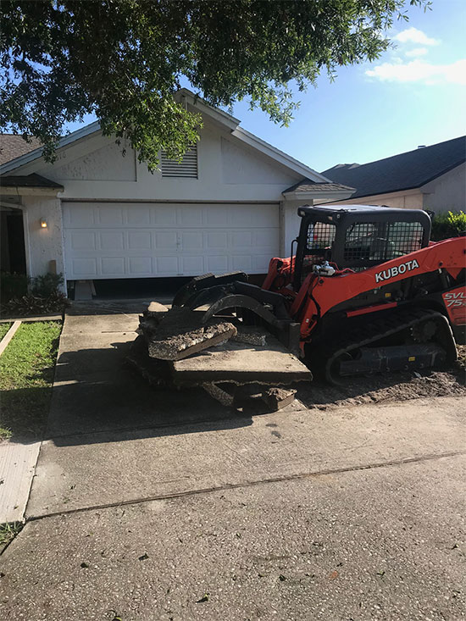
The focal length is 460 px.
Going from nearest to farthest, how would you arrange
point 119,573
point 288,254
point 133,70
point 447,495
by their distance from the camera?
point 119,573 < point 447,495 < point 133,70 < point 288,254

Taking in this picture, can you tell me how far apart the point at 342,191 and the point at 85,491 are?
11378 millimetres

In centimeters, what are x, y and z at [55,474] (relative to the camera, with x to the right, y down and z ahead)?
(-144, 133, 374)

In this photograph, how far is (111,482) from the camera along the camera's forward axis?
362cm

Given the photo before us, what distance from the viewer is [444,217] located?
16938mm

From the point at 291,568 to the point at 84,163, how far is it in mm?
11384

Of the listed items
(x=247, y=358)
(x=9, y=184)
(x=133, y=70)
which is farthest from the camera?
(x=9, y=184)

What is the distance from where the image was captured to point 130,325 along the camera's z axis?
9.42 m

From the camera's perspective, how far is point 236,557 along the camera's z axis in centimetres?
280

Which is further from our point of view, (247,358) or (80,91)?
(80,91)

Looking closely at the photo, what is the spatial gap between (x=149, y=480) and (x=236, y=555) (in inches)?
43.2

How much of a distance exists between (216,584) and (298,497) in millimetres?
1050

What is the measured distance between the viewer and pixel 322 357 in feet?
20.1

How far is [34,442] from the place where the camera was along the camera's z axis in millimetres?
4312

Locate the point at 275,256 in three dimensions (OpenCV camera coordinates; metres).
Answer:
(1.28, -1.62, 13.78)

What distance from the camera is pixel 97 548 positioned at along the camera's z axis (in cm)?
284

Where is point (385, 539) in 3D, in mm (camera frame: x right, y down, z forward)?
(990, 1481, 2979)

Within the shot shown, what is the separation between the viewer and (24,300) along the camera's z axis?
1089 cm

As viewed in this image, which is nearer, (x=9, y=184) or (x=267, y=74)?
(x=267, y=74)

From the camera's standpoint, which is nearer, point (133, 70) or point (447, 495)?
point (447, 495)

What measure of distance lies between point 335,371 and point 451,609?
3.86 metres

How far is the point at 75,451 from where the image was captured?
414 cm

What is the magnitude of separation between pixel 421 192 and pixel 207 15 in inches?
513
